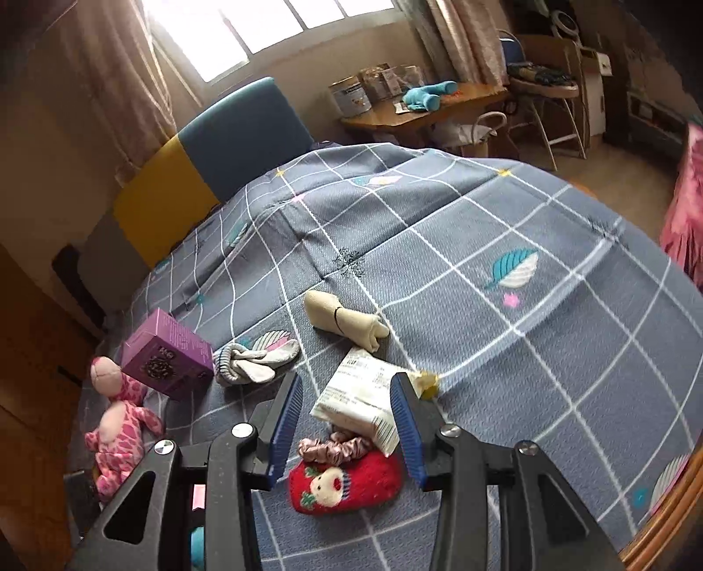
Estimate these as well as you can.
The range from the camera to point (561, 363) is 19 cm.
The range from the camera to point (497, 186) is 35 cm.
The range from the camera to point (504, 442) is 17 cm.
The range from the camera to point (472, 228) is 33 cm.
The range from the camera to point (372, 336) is 27 cm.
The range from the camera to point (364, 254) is 38 cm.
